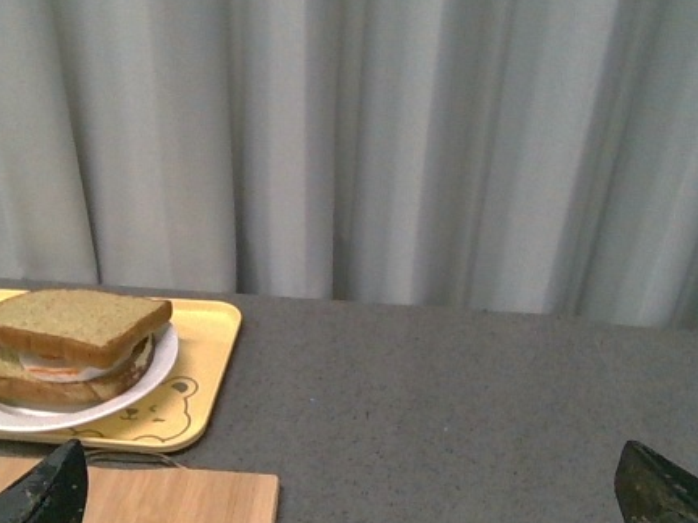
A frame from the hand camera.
1. Of the point at <609, 207> and the point at <16, 0>, which sits deeper in the scene?
point at <609, 207>
2. Of the point at <564, 254> and the point at <165, 33>, which sits deeper in the scene?
point at <564, 254>
3. Tell me the distance from the viewpoint to the point at <333, 58>. Answer in mm. Digits only.
637
4. How far into the scene is the point at <120, 152>, counting from the camera, in mm? Digits only.
660
5. The point at <44, 197> is less than 1100mm from camera, true?
yes
